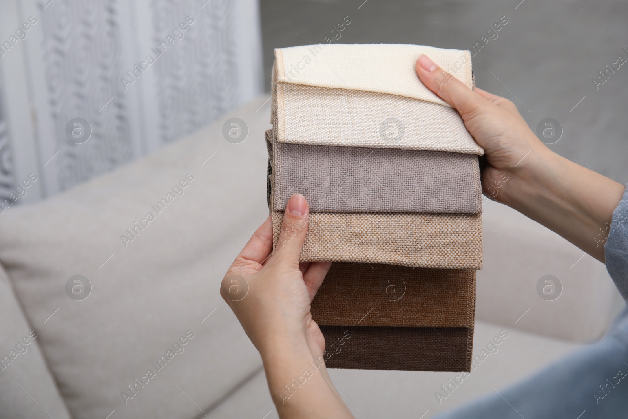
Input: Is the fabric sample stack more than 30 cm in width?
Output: No.
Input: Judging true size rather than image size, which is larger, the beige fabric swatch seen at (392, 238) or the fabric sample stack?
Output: That's the fabric sample stack.
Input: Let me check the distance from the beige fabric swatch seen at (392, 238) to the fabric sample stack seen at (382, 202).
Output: About 2.8 cm, straight-line.
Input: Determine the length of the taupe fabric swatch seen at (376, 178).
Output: 15.4 cm or so.
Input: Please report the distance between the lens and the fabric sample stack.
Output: I'd estimate 47.5 cm.
